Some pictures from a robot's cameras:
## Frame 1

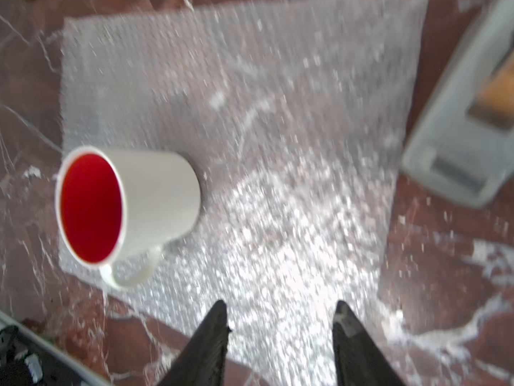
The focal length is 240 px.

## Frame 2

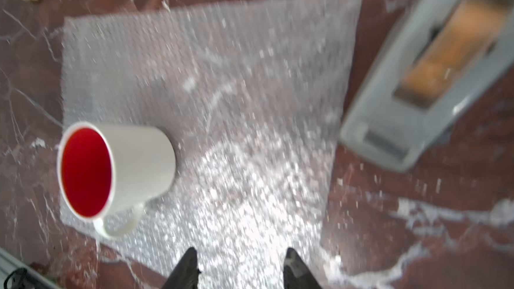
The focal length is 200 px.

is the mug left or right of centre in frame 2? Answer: left
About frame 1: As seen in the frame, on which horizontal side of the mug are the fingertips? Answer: right
